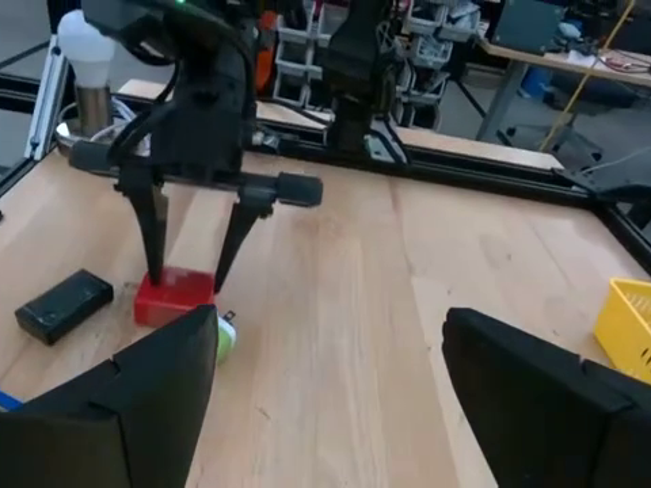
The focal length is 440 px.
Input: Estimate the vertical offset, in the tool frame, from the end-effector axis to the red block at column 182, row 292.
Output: Down: 3.8 inches
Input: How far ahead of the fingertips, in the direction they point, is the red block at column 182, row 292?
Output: About 8.1 inches
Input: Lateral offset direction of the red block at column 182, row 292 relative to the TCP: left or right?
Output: Left
